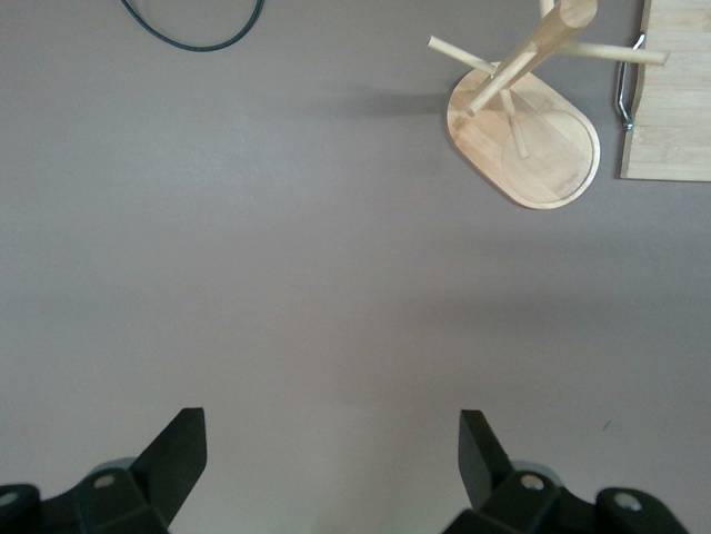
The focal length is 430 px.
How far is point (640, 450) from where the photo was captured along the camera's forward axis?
0.639 m

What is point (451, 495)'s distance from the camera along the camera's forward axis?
26.21 inches

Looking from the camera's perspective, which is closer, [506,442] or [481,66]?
[481,66]

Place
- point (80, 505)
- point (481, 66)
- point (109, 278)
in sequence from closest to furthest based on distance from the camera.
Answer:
point (80, 505)
point (481, 66)
point (109, 278)

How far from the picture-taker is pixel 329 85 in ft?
1.870

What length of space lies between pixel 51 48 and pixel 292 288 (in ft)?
1.502

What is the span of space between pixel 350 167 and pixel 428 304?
220 mm

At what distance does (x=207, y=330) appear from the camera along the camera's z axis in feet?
2.087

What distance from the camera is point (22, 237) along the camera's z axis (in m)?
0.624

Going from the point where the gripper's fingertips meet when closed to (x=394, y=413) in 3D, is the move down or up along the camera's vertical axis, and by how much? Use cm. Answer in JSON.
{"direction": "down", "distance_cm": 15.0}

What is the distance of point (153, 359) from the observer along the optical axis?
2.126 feet

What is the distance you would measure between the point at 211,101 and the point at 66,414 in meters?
0.531

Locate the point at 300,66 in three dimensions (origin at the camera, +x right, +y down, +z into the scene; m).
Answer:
(-0.078, -0.272, 0.568)

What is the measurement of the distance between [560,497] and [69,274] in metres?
0.714

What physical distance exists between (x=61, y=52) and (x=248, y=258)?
0.371 m

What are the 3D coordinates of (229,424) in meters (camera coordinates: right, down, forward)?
(-0.200, 0.235, 0.661)

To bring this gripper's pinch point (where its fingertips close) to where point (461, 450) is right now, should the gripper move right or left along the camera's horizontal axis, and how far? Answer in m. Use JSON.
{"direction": "right", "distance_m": 0.045}

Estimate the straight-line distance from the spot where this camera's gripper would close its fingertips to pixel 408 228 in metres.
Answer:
0.457

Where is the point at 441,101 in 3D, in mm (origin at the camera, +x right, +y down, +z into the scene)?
(109, -224, 567)

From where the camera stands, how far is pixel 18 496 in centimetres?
10.0

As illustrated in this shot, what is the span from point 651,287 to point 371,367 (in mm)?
410

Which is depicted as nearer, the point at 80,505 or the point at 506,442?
the point at 80,505

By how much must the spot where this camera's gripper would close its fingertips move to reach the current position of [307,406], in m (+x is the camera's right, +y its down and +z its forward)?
(-0.068, 0.141, 0.486)

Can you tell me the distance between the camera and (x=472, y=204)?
58.8cm

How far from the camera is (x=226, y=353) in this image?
0.641m

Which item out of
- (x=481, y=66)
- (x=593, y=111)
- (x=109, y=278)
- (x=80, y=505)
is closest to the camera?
(x=80, y=505)

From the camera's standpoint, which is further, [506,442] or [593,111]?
[506,442]
